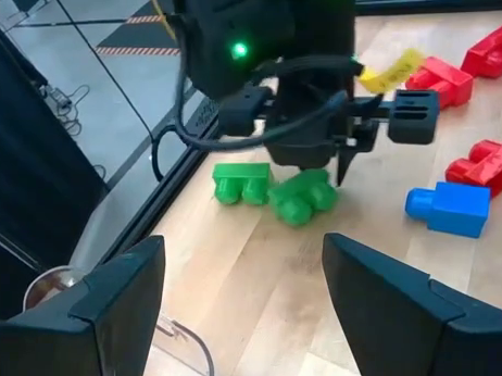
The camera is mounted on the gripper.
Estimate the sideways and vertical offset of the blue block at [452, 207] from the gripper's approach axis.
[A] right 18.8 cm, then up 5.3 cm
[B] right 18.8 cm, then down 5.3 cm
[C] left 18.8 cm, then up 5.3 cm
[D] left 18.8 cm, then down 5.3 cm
B

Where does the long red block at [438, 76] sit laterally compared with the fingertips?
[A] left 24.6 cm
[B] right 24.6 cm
B

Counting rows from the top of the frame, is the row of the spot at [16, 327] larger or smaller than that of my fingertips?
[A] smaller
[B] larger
B

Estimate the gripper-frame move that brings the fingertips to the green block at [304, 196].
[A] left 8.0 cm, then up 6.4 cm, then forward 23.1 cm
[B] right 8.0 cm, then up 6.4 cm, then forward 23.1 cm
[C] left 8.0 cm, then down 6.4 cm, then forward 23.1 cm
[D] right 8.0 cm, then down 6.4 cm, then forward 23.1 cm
D

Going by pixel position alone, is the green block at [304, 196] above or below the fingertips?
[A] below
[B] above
B

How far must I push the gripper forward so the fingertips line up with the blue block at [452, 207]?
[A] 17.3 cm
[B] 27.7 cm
A

